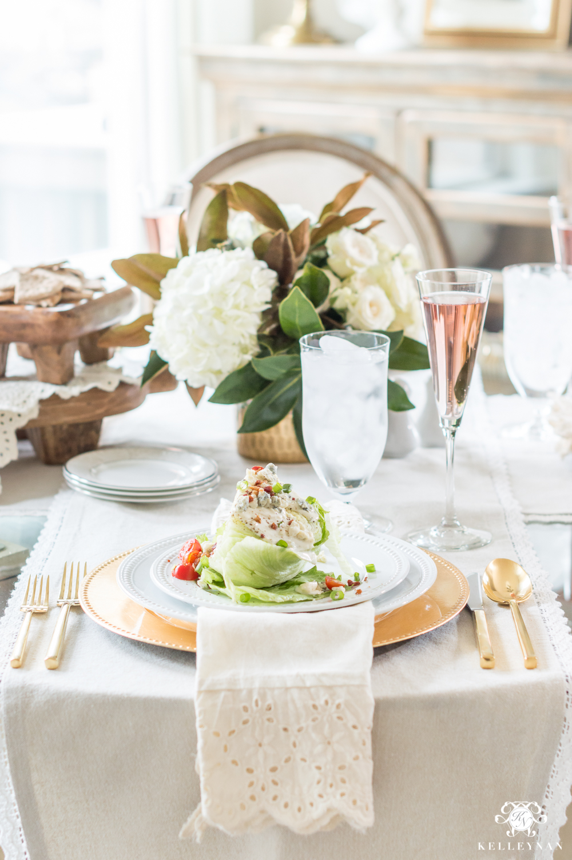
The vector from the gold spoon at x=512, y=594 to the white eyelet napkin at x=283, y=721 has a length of 277 millimetres.
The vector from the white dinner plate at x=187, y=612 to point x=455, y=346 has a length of 392 millimetres.
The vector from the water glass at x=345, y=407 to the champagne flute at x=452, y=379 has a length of 120 millimetres.
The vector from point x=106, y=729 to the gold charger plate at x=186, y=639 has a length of 95 millimetres.
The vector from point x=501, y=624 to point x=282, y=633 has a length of 208 millimetres.
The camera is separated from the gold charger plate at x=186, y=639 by 1073 millimetres.
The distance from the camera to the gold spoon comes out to 1178 millimetres.
